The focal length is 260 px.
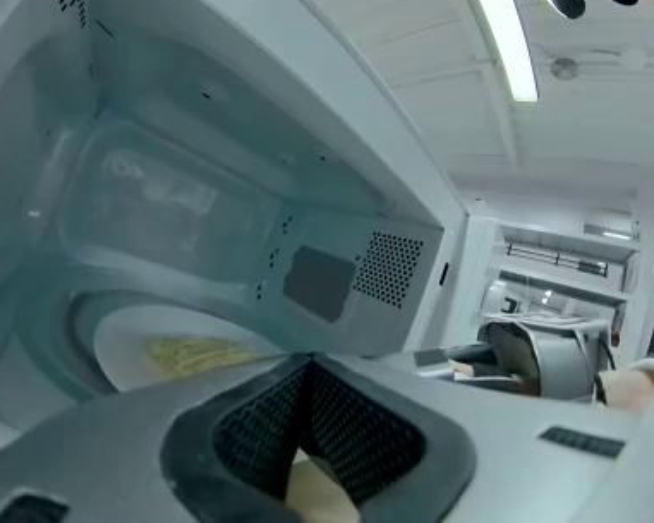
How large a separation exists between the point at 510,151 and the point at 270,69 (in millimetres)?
3236

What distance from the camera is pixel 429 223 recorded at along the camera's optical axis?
218 millimetres

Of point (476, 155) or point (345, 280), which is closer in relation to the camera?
point (345, 280)

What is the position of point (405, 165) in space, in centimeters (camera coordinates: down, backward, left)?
(-5.9, -15.1, -5.0)

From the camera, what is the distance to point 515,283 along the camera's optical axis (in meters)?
2.336

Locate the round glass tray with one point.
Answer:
(78,321)

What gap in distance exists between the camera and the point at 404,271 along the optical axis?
23.6 centimetres

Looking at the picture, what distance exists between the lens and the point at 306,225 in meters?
0.342

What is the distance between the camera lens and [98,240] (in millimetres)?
245

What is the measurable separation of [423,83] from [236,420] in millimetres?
2862

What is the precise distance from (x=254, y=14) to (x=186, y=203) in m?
0.291

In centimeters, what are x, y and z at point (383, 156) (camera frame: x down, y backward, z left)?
(-5.8, -13.5, -3.2)

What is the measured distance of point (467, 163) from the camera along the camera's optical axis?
120.55 inches

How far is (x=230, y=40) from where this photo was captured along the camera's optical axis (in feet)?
0.238

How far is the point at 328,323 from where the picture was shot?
28.1cm

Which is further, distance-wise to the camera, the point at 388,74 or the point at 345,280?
the point at 388,74

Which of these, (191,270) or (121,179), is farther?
(191,270)

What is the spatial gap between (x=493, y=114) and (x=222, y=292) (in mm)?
2940

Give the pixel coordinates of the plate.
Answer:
(191, 350)
